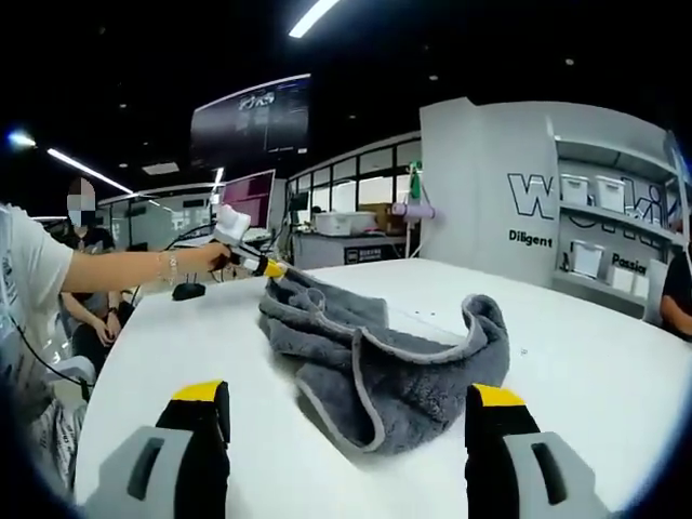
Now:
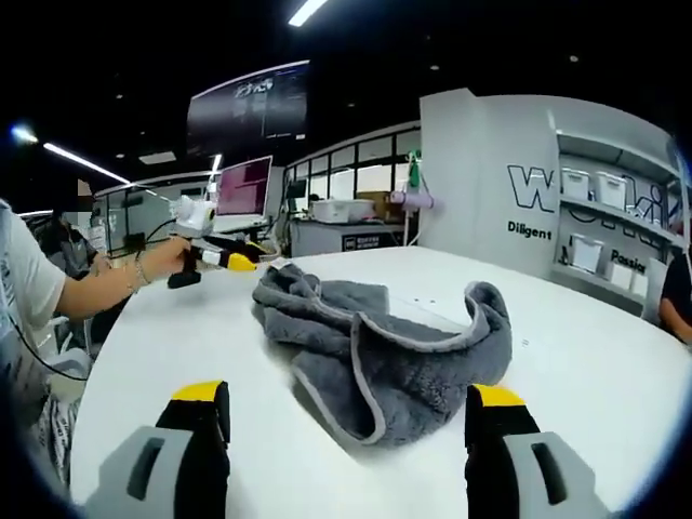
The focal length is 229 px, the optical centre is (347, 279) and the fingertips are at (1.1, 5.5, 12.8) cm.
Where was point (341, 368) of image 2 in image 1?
[343, 380]
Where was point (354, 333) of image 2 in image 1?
[355, 346]
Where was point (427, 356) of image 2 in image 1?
[425, 368]
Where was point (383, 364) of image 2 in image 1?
[383, 377]
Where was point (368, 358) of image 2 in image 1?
[369, 371]
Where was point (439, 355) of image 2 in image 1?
[437, 366]
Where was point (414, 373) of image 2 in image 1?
[413, 384]
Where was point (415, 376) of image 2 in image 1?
[414, 387]
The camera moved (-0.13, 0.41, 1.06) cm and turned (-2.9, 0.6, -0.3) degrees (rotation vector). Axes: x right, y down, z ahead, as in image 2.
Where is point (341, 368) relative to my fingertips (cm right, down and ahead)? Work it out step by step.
Match in image 1: (343, 380)
Lens distortion: small
With the camera's turn undone = (343, 380) rotated by (2.9, -0.6, 0.3) degrees = (340, 366)
Parallax in y = 366 - 368 = -2 px, too small to triangulate
Depth ≈ 21.2 cm
Right of the camera ≈ -0.7 cm
Down from the camera ≈ 8.7 cm
Offset = (right, down, depth) - fingertips = (-0.7, 8.7, 21.2) - (1.1, 5.5, 12.8) = (-1.8, 3.2, 8.4) cm
If I closed now, would that point be between the fingertips? no
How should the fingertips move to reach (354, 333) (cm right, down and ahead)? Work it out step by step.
Match in image 1: (355, 346)
Lens distortion: small
With the camera's turn undone = (355, 346) rotated by (2.9, -0.6, 0.3) degrees = (352, 334)
Parallax in x = 352 - 354 = -2 px, too small to triangulate
Depth ≈ 21.1 cm
Right of the camera = (x - centre x) × depth / focal length = (354 - 347) × 21.1 / 229 = 0.6 cm
Down from the camera = (y - centre y) × depth / focal length = (333 - 279) × 21.1 / 229 = 5.0 cm
Offset = (right, down, depth) - fingertips = (0.6, 5.0, 21.1) - (1.1, 5.5, 12.8) = (-0.5, -0.5, 8.3) cm
If I closed now, would that point be between the fingertips? no
